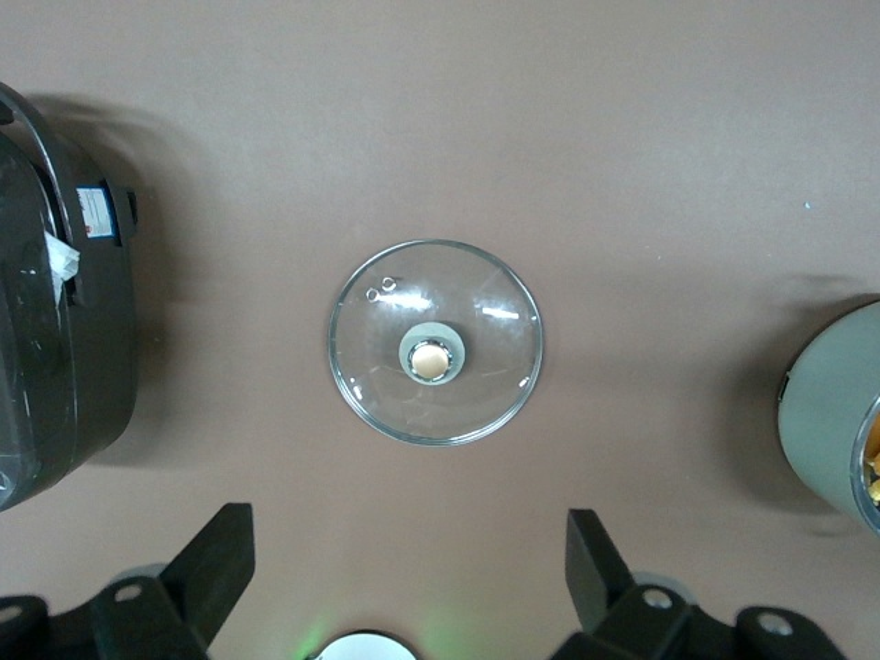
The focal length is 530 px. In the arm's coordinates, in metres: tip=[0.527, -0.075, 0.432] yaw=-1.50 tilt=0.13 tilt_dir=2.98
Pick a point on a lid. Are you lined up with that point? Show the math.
Lid: at (437, 337)
Spot straight below the gripper: (446, 308)
Offset right in the picture ≈ -0.009 m
Offset up in the picture ≈ -0.022 m
Picture right, in the arm's axes = (cos(yaw), sin(yaw)) = (cos(-1.50), sin(-1.50)) = (0.071, -0.997)
Picture up, in the arm's axes = (-sin(yaw), cos(yaw)) = (0.997, 0.071)
Move = offset right × picture right + offset up × picture up = -0.009 × (0.071, -0.997) + (-0.022) × (0.997, 0.071) = (-0.023, 0.007) m
Target = tip + move = (0.527, -0.075) + (-0.023, 0.007) = (0.504, -0.068) m
Distance to move = √((-0.023)² + 0.007²) = 0.024 m
Lined up (within 0.02 m)? 0.024 ≥ 0.02, so no
